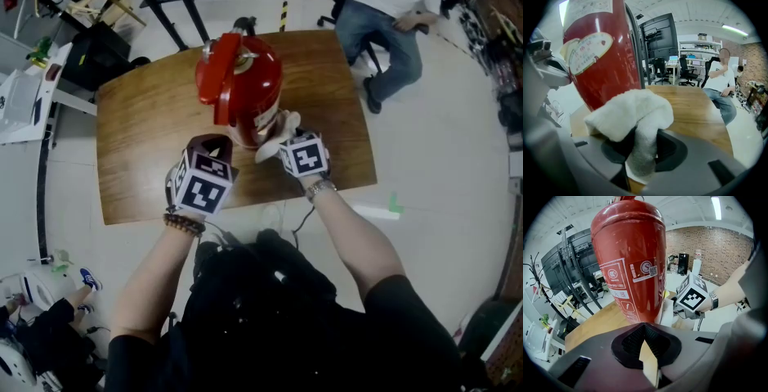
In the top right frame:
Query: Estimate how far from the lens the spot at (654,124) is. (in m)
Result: Maybe 0.083 m.
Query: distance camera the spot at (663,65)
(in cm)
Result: About 180.1 cm.
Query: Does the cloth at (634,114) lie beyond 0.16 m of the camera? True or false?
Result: False.
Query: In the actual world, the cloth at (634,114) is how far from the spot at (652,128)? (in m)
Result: Roughly 0.034 m in a straight line.
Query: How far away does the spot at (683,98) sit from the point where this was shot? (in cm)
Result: That's 27.1 cm.
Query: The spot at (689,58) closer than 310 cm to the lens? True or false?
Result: True.
